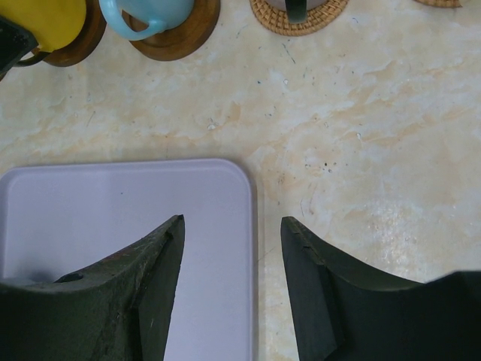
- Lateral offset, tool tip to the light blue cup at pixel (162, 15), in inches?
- Left by 2.7in
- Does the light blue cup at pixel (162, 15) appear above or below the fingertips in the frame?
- Above
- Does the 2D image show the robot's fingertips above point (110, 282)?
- Yes
